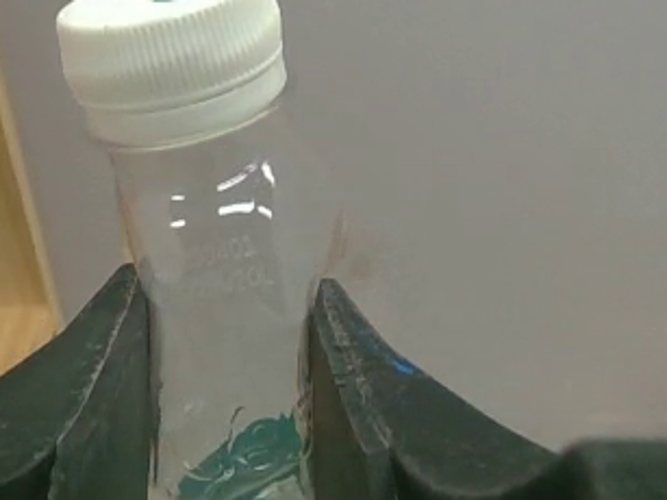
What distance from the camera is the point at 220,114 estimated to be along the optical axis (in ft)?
0.391

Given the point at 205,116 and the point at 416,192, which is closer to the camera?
the point at 205,116

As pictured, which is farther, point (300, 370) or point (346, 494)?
point (300, 370)

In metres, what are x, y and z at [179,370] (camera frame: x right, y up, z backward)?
(-0.024, -0.019, -0.133)

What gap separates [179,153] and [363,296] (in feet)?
1.238

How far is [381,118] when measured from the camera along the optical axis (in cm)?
42.6

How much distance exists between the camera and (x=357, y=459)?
7.5 centimetres

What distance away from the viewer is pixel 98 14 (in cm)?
11.6

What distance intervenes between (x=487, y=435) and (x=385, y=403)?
1.2 cm

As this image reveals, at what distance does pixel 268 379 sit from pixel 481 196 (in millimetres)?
339

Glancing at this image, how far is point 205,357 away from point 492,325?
0.398 meters

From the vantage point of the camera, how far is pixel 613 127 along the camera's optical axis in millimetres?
441

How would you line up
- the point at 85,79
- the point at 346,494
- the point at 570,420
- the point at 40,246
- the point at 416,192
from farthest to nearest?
1. the point at 570,420
2. the point at 416,192
3. the point at 40,246
4. the point at 85,79
5. the point at 346,494

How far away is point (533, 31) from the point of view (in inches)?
15.95

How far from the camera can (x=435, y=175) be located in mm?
449

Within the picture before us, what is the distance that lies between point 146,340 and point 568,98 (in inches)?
13.88

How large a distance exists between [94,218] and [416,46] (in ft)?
0.617

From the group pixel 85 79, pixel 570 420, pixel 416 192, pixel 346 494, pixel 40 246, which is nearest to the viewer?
pixel 346 494

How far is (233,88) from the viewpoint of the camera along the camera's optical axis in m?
0.119

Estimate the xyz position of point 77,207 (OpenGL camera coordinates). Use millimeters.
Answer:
(-135, 22, -439)

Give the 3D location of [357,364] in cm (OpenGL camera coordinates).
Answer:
(0.3, -1.3, -10.2)

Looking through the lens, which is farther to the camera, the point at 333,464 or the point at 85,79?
the point at 85,79

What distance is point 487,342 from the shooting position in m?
0.522
